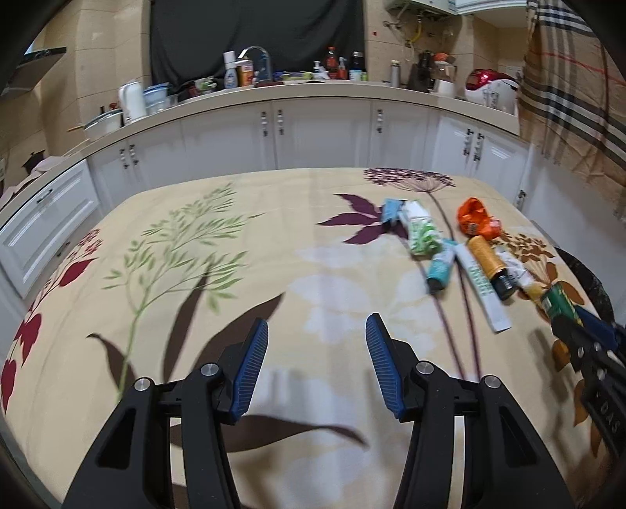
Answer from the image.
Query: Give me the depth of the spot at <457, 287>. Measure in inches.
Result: 7.4 in
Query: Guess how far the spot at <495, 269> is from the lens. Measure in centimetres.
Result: 17.6 cm
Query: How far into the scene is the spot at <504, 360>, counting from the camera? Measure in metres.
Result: 0.129 m
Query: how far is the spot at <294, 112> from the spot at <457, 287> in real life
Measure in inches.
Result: 39.6 in
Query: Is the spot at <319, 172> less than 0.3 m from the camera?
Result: No
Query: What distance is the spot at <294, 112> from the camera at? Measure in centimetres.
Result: 89.8 cm
